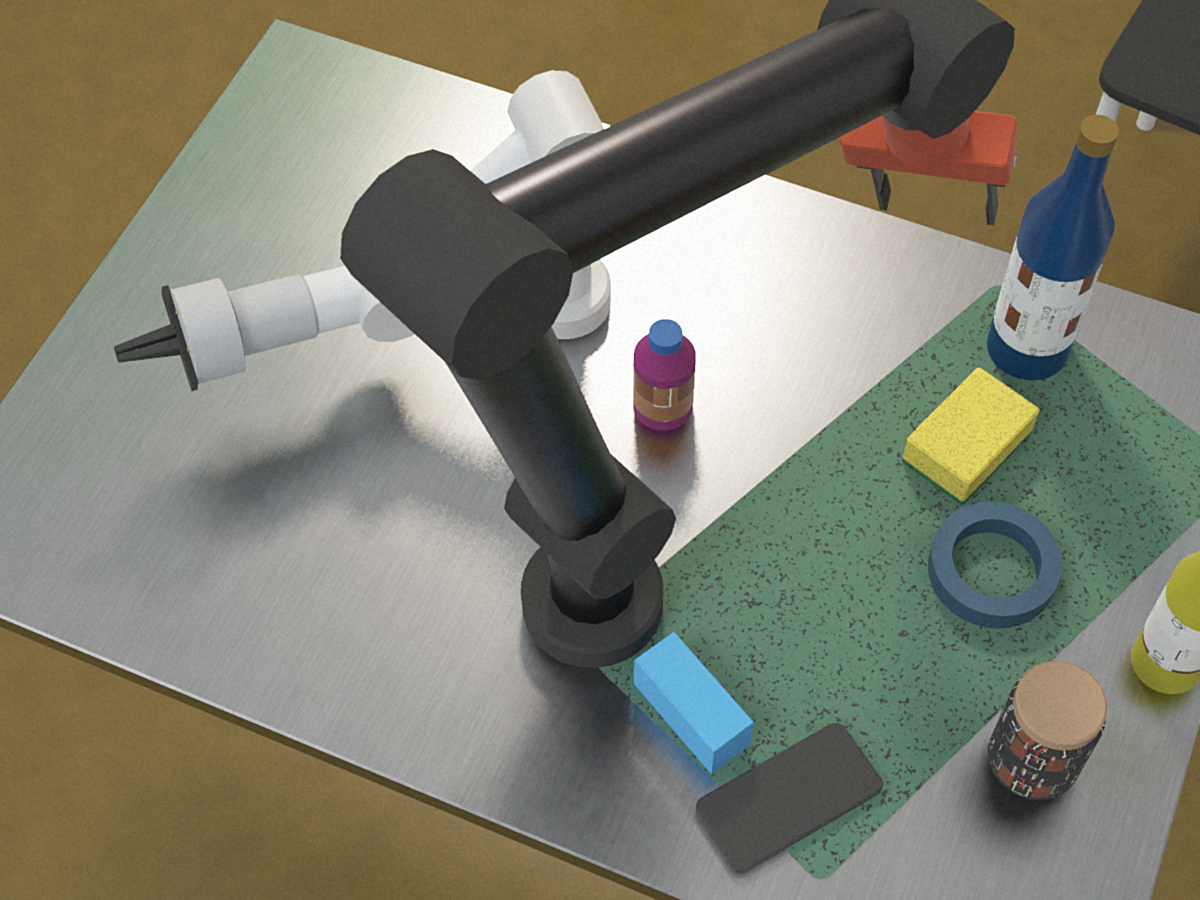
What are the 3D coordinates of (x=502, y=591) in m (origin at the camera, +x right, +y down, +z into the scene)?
(-0.084, 0.122, 1.580)

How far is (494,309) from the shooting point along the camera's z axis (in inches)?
40.00

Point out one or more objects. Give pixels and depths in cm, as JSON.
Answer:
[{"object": "bottle", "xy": [1055, 261], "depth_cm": 154.0}, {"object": "phone", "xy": [788, 797], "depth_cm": 146.9}]

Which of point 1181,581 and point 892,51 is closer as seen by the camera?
point 892,51

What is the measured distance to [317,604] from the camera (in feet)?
5.166

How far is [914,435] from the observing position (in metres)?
1.611

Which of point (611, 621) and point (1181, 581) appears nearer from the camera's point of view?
point (1181, 581)

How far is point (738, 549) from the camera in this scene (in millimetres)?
1598

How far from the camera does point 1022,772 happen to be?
4.715 ft

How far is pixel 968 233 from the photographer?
114.69 inches

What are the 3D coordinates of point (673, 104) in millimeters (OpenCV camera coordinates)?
(45, -212, 1124)

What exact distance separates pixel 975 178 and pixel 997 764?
46.5cm

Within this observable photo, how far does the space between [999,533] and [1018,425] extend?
0.320ft

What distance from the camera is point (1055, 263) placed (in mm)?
1542

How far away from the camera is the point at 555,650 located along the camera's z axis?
5.007ft

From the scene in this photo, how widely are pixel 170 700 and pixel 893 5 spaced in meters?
1.634

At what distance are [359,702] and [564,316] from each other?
0.407m

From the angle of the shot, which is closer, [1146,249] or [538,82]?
[538,82]
